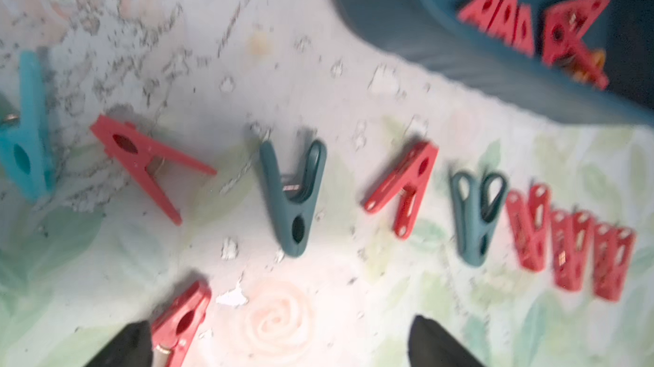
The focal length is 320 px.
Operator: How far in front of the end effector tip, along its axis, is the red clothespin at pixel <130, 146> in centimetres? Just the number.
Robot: 6.1
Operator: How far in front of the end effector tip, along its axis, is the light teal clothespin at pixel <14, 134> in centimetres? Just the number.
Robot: 5.0
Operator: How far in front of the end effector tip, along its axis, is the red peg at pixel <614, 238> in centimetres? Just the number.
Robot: 12.5
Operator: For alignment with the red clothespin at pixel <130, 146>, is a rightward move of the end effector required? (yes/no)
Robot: no
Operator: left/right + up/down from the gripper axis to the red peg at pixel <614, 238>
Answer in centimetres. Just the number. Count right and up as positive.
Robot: (26.0, -8.5)
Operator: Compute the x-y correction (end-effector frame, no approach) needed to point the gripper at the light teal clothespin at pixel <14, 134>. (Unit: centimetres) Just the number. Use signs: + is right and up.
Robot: (-10.4, 3.5)
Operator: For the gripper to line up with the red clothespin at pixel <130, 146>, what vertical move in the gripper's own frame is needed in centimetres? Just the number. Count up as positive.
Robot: 2.4
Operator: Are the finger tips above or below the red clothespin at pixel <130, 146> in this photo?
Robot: below
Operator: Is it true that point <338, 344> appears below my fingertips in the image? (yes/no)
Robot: yes
